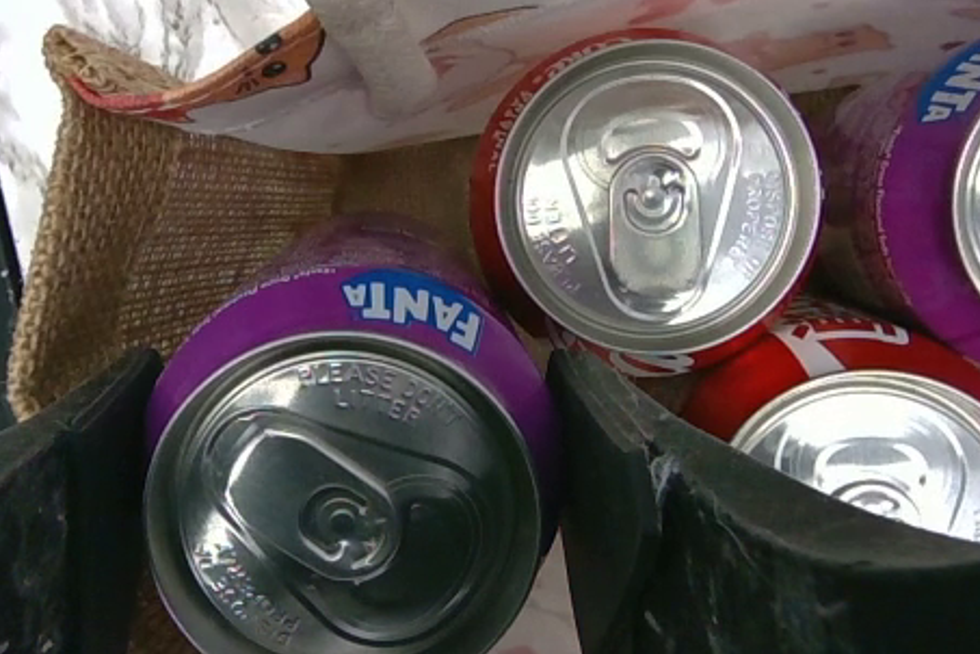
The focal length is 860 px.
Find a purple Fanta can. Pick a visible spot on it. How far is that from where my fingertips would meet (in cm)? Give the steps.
Where the fingertips would meet: pixel (358, 364), depth: about 14.9 cm
Purple Fanta can: pixel (342, 386), depth: about 11.5 cm
Ahead = object depth - fingertip depth = 11.5 - 14.9 = -3.4 cm
Right of the fingertips: about -0.1 cm
Down from the fingertips: about -0.1 cm
Straight-line distance = sqrt(ahead^2 + right^2 + down^2) = sqrt((-3.4)^2 + (-0.1)^2 + (-0.1)^2) = 3.4 cm
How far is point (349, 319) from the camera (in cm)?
11.7
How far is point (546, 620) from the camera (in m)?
0.189
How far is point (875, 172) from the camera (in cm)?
15.2
